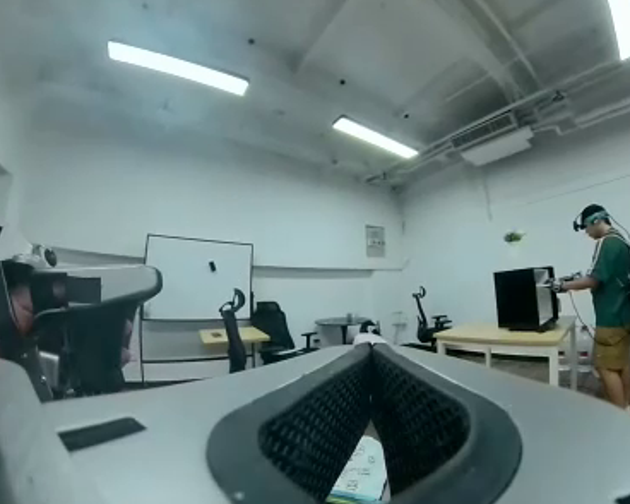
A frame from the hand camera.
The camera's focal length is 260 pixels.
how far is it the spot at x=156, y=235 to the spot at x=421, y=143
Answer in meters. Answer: 3.93 m.
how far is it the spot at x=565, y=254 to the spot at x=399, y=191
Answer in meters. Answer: 3.24 m.
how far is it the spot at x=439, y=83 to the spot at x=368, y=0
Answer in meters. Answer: 1.35 m.
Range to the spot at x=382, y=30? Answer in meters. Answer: 1.91 m.
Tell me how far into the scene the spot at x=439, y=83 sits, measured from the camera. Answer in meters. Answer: 2.45 m.
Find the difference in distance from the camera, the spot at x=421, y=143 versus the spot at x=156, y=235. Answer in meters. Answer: 0.86 m.
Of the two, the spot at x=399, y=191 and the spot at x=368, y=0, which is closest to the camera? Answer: The spot at x=368, y=0.
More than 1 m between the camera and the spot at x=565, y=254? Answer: Yep.
